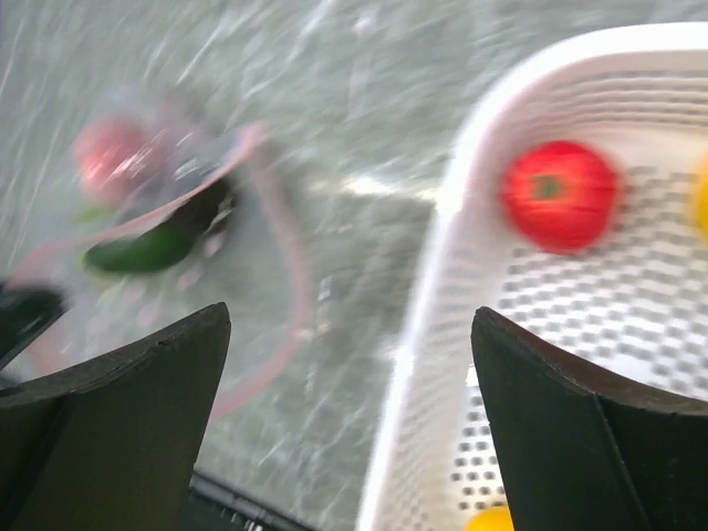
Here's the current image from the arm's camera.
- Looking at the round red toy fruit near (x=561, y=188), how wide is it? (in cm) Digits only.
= 5.7
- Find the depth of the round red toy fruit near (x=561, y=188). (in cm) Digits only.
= 22.1
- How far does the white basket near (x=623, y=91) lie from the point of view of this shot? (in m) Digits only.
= 0.222
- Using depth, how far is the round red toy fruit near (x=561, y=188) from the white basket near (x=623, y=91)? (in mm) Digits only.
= 61
